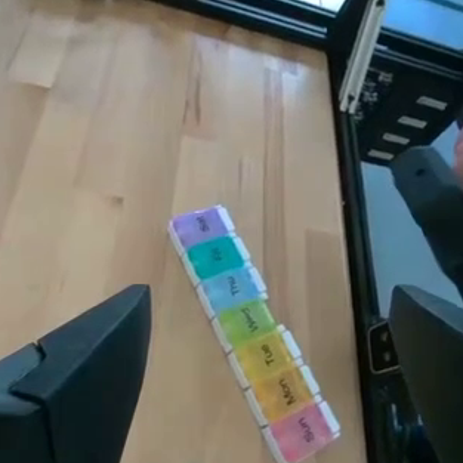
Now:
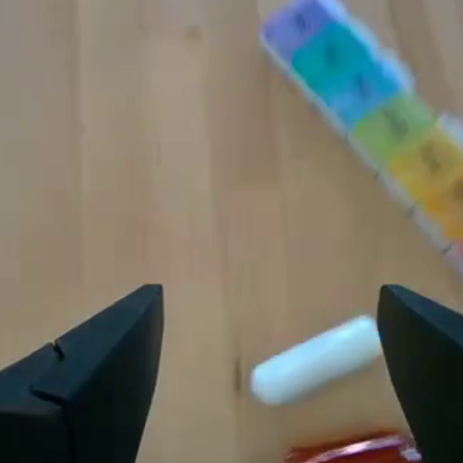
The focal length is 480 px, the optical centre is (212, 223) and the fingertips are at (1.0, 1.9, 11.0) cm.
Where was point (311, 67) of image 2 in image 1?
[200, 259]
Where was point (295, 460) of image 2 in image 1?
out of view
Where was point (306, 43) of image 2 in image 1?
[201, 242]
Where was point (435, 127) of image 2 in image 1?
[274, 333]
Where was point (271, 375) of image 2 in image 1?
out of view
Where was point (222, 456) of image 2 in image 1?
out of view
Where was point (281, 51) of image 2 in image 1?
[182, 239]
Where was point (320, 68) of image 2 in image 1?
[206, 262]
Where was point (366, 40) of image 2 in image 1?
[243, 255]
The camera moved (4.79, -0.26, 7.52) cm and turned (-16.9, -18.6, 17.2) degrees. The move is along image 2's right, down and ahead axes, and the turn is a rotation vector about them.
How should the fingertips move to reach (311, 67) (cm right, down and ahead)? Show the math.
Match in image 1: (200, 259)
Lens distortion: small
Corrected for the turn = (200, 259) rotated by (16.9, 18.6, -17.2) degrees = (350, 92)
Disparity in x = 350 - 311 = 39 px
Pixels from centre = 350 - 212 = 138 px
Depth = (focal length · move right - pixels from centre · move ahead) / disparity = (480 · 4.79 - 138 · 7.52) / 39 = (2299.2 - 1037.76) / 39 = 1261.44 / 39 = 32.3 cm
Right of the camera = (x - centre x) · depth / focal length = (311 - 212) · 32.3 / 480 = 6.7 cm
Down from the camera = (y - centre y) · depth / focal length = (67 - 223) · 32.3 / 480 = -10.5 cm
From the fingertips = (right, down, depth) - fingertips = (6.7, -10.5, 32.3) - (1.0, 1.9, 11.0) = (5.7, -12.4, 21.3) cm
Is that point where the fingertips would close? no
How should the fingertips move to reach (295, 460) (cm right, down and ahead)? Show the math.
Match in image 1: out of view, so can't triangulate
Estimated depth ≈ 26.5 cm
Right of the camera = (x - centre x) · depth / focal length = (295 - 212) · 26.5 / 480 = 4.6 cm
Down from the camera = (y - centre y) · depth / focal length = (460 - 223) · 26.5 / 480 = 13.1 cm
From the fingertips = (right, down, depth) - fingertips = (4.6, 13.1, 26.5) - (1.0, 1.9, 11.0) = (3.6, 11.2, 15.5) cm
Is that point where the fingertips would close? no
